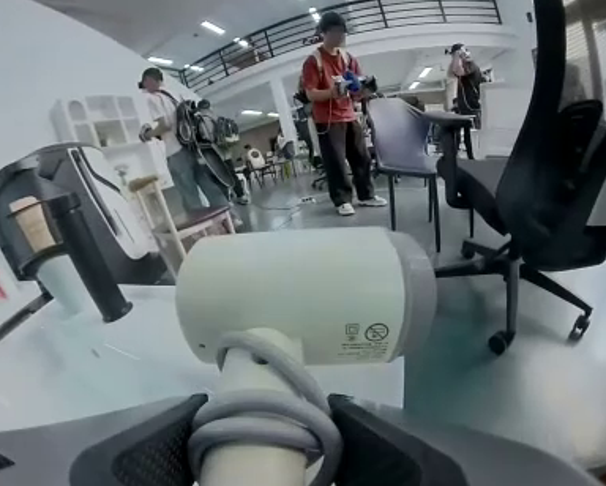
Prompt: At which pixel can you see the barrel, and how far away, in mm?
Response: (300, 294), 102 mm

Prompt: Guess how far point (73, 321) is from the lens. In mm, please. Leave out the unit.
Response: 271

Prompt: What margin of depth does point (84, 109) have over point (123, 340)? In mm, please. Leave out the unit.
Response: 1457

